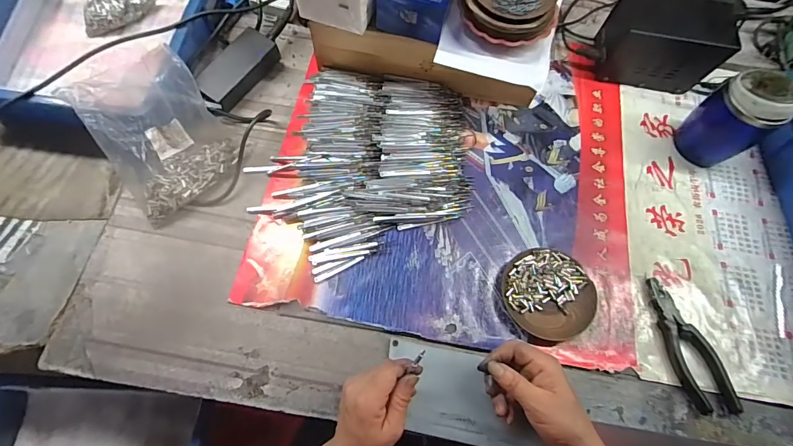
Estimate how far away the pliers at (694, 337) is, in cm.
49.7
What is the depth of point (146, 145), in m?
0.445
